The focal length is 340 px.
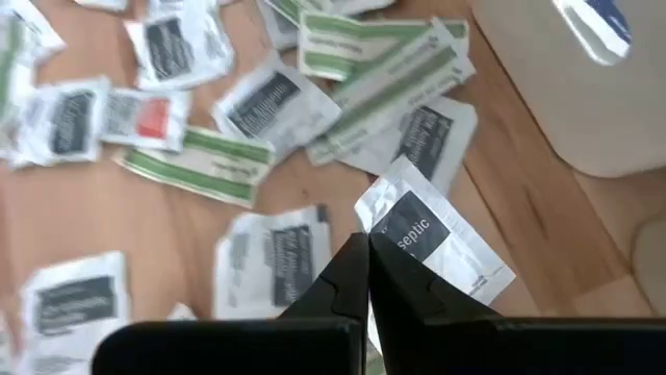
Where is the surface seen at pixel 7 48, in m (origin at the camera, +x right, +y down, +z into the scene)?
(-0.195, -0.081, 0.196)

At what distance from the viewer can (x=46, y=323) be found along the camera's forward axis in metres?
0.156

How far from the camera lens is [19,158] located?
17.9 centimetres

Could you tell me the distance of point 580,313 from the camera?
14.0cm

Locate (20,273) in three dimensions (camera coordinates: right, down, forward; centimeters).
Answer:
(-15.8, 4.3, 16.5)

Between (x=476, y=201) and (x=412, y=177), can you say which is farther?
(x=476, y=201)

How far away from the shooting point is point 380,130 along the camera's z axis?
16.3 centimetres

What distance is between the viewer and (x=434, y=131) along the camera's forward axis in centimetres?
16.2

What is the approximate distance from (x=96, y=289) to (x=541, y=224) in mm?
209

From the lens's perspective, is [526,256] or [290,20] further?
[290,20]

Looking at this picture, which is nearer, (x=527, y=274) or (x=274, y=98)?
(x=527, y=274)

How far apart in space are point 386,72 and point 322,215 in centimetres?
7.7

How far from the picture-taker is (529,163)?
0.513 feet

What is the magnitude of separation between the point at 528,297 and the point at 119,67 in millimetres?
239

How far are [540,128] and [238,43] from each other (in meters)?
0.162

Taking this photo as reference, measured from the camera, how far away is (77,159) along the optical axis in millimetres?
176

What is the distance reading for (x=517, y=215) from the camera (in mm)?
151
